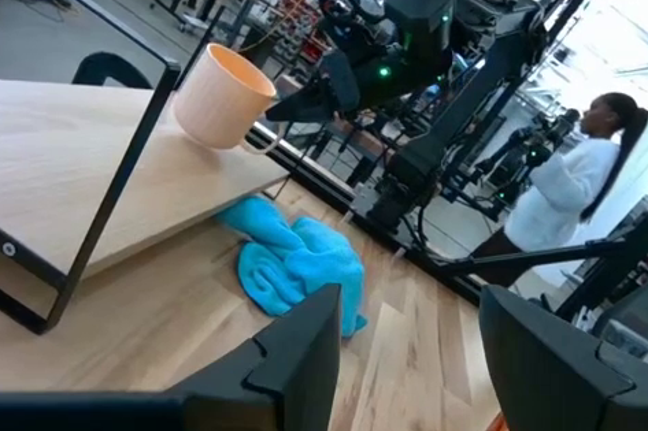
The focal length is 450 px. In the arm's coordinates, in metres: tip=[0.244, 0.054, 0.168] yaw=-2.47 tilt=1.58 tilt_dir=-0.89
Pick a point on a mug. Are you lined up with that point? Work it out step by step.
Mug: at (222, 95)
Where the gripper would land if lowered vertically: below the image
Gap right in the image ≈ -0.167 m
Gap up in the image ≈ 0.400 m
Image right, in the arm's axes = (cos(yaw), sin(yaw)) = (cos(-2.47), sin(-2.47)) = (-0.783, -0.622)
Image up, in the arm's axes = (-sin(yaw), cos(yaw)) = (0.622, -0.783)
Move = gap right × image right + gap up × image up = -0.167 × (-0.783, -0.622) + 0.400 × (0.622, -0.783) = (0.380, -0.209) m
Target = tip + move = (0.244, 0.054) + (0.380, -0.209) = (0.624, -0.155) m
Distance to move = √(0.380² + (-0.209)²) = 0.434 m
Lined up (within 0.02 m)? 0.434 ≥ 0.02, so no
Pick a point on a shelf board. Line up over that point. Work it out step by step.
Shelf board: at (48, 144)
Where the gripper would land if lowered vertically: below the image
Gap right in the image ≈ -0.219 m
Gap up in the image ≈ 0.238 m
Image right, in the arm's axes = (cos(yaw), sin(yaw)) = (cos(-2.47), sin(-2.47)) = (-0.783, -0.622)
Image up, in the arm's axes = (-sin(yaw), cos(yaw)) = (0.622, -0.783)
Move = gap right × image right + gap up × image up = -0.219 × (-0.783, -0.622) + 0.238 × (0.622, -0.783) = (0.320, -0.050) m
Target = tip + move = (0.244, 0.054) + (0.320, -0.050) = (0.564, 0.004) m
Distance to move = √(0.320² + (-0.050)²) = 0.324 m
Lined up before the move (within 0.02 m)? 0.324 ≥ 0.02, so no
